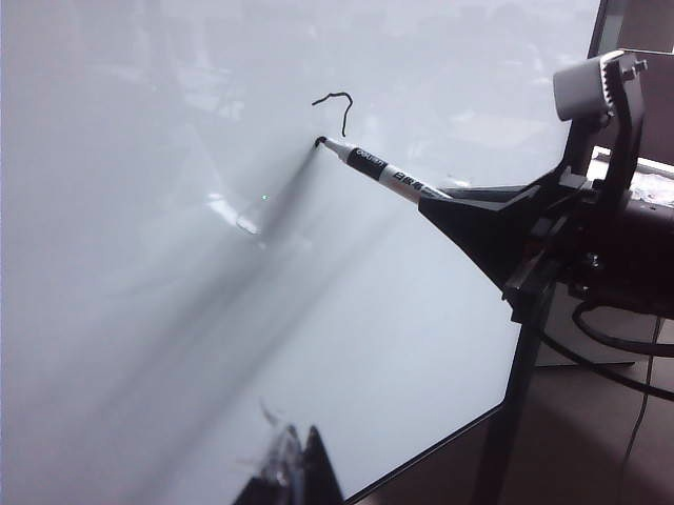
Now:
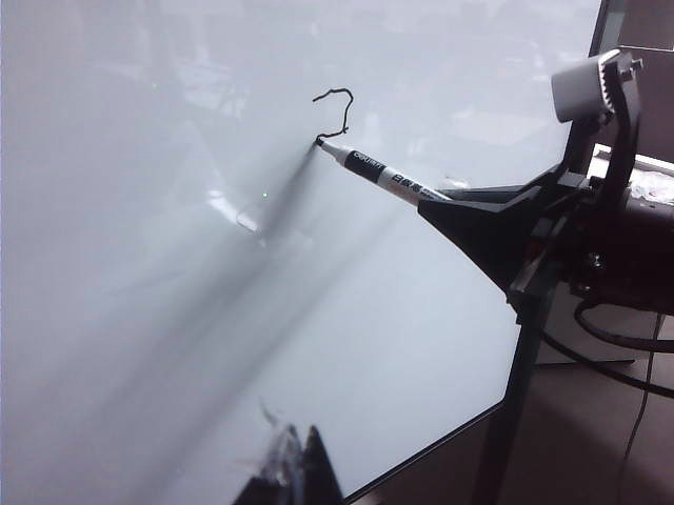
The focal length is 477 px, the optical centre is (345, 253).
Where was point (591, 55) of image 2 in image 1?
[590, 57]
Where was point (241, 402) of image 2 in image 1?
[240, 403]
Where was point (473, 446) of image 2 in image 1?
[473, 448]
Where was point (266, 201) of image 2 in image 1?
[266, 203]
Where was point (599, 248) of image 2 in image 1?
[598, 249]
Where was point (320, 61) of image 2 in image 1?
[320, 64]
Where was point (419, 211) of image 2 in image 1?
[420, 209]
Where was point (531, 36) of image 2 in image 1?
[530, 38]
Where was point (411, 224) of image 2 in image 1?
[411, 224]
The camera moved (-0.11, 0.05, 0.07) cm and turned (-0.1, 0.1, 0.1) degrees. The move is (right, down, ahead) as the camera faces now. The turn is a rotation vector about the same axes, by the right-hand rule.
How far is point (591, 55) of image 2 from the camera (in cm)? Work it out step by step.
In image 1: (590, 57)
Lens distortion: small
Without the rotation = (590, 57) rotated by (0.1, -0.1, -0.1) degrees = (589, 56)
Parallax in x = 589 - 591 = -2 px, too small to triangulate
Depth ~ 50.7 cm
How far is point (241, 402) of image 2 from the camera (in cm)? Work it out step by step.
In image 1: (240, 403)
Lens distortion: small
Without the rotation = (240, 403) rotated by (0.1, -0.1, -0.1) degrees = (239, 402)
Parallax in x = 239 - 241 = -2 px, too small to triangulate
Depth ~ 40.5 cm
